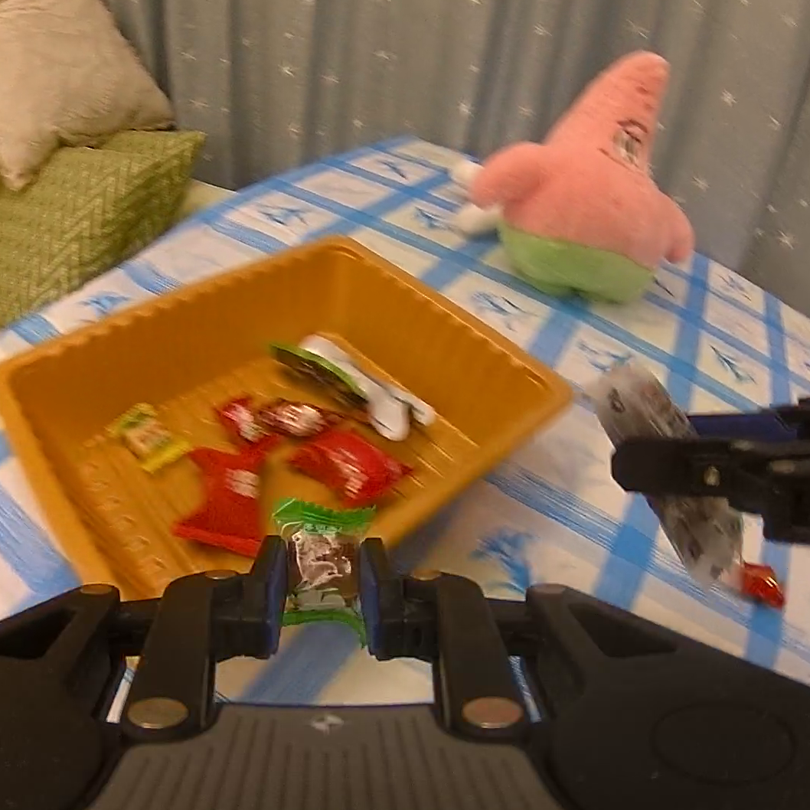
Would the green-wrapped snack at x=321, y=539 need a longer hook than the red snack at x=338, y=459 to pull it in to the camera? Answer in JSON. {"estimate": "no"}
Towing the green-wrapped snack at x=321, y=539 and the red-wrapped candy at x=292, y=418 away from the lens together, is the green-wrapped snack at x=321, y=539 the trailing one? Answer in JSON. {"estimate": "yes"}
Taking min over x of the image's centre point and the orange tray at x=185, y=352, which would be picked, the object or the centre? Answer in JSON. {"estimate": "the object"}
